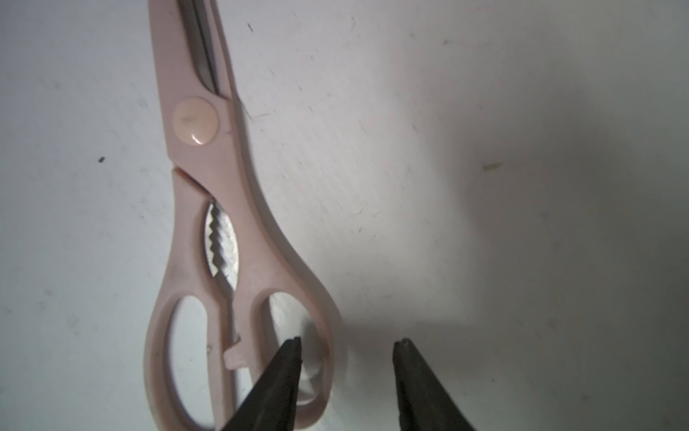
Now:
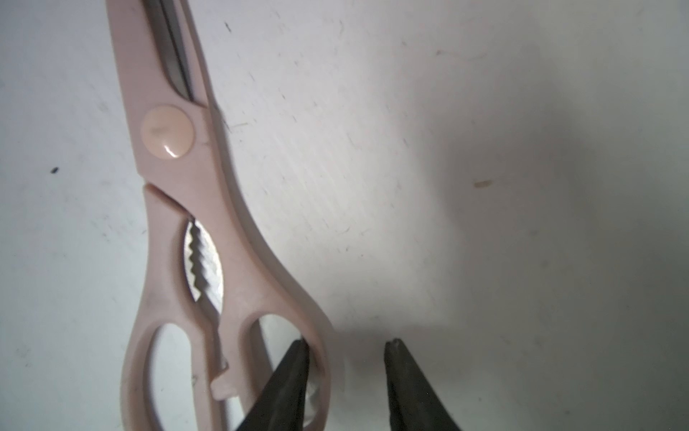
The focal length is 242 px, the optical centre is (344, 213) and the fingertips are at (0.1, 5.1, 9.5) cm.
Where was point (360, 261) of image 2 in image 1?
[372, 242]
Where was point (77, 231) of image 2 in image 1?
[118, 212]
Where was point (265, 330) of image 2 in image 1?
[275, 307]
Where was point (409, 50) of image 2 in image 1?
[417, 41]
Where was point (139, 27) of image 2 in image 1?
[175, 28]
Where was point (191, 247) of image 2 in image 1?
[211, 227]
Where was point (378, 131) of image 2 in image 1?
[388, 118]
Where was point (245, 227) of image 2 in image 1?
[260, 210]
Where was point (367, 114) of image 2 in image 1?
[378, 103]
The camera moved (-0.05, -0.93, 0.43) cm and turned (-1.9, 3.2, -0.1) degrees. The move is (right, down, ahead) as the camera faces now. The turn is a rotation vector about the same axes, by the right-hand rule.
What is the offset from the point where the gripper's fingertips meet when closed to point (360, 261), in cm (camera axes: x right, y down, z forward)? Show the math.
In image 1: (372, 242)
Lens distortion: small
Corrected for the turn = (372, 242) rotated by (1.9, -3.2, 0.1) degrees = (358, 234)
Disparity in y = 234 − 261 = -27 px
Pixels from centre = 234 − 213 = 21 px
Depth = (focal length × move down − pixels from centre × move ahead) ÷ disparity = (242 × (-0.93) − 21 × 0.43) ÷ (-27) = (-225.06 − 9.03) ÷ (-27) = -234.09 ÷ (-27) = 8.7 cm
Right of the camera = (x − centre x) × depth ÷ focal length = (360 − 344) × 8.7 ÷ 242 = 0.6 cm
Down from the camera = (y − centre y) × depth ÷ focal length = (261 − 213) × 8.7 ÷ 242 = 1.7 cm
From the fingertips = (right, down, depth) − fingertips = (0.6, 1.7, 8.7) − (0.1, 5.1, 9.5) = (0.5, -3.4, -0.8) cm
Would closing now pinch that exact spot? no
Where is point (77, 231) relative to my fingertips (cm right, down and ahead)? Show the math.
In image 1: (118, 212)
Lens distortion: small
Corrected for the turn = (118, 212) rotated by (1.9, -3.2, 0.1) degrees = (91, 203)
Disparity in y = 203 − 231 = -28 px
Pixels from centre = 203 − 213 = -10 px
Depth = (focal length × move down − pixels from centre × move ahead) ÷ disparity = (242 × (-0.93) − (-10) × 0.43) ÷ (-28) = (-225.06 − (-4.3)) ÷ (-28) = -220.76 ÷ (-28) = 7.9 cm
Right of the camera = (x − centre x) × depth ÷ focal length = (77 − 344) × 7.9 ÷ 242 = -8.7 cm
Down from the camera = (y − centre y) × depth ÷ focal length = (231 − 213) × 7.9 ÷ 242 = 0.6 cm
From the fingertips = (right, down, depth) − fingertips = (-8.7, 0.6, 7.9) − (0.1, 5.1, 9.5) = (-8.8, -4.5, -1.6) cm
Would closing now pinch that exact spot? no
